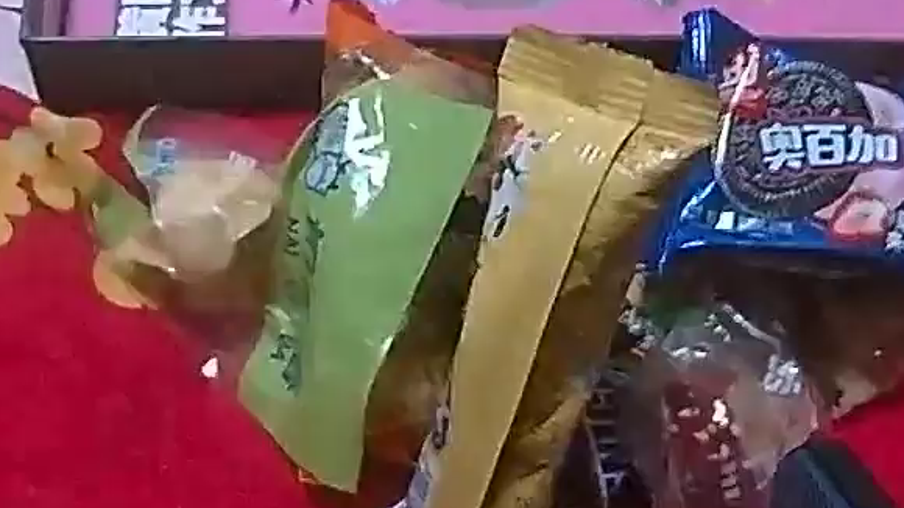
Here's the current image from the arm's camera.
The estimated length of the green pouch is 7.7 centimeters.
The distance from the camera to the green pouch comes out to 18.4 centimeters.
